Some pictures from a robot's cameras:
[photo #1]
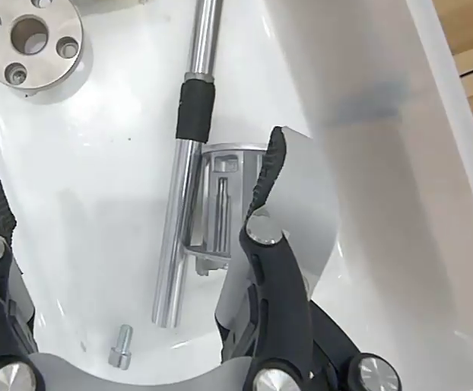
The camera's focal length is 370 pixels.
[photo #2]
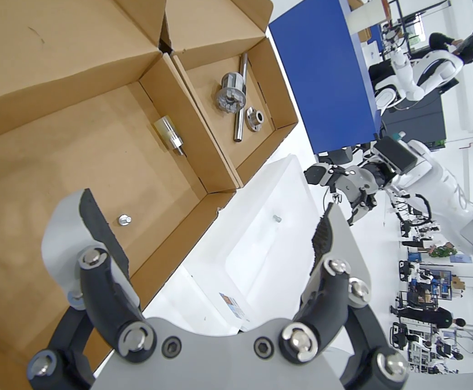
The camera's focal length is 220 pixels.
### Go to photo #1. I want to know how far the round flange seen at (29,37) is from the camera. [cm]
about 16.6 centimeters

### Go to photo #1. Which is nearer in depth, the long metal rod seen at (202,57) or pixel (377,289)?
the long metal rod seen at (202,57)

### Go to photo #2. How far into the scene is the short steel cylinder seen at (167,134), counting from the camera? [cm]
about 30.3 centimeters

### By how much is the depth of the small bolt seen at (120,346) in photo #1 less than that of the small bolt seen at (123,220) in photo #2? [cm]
3.5 centimeters

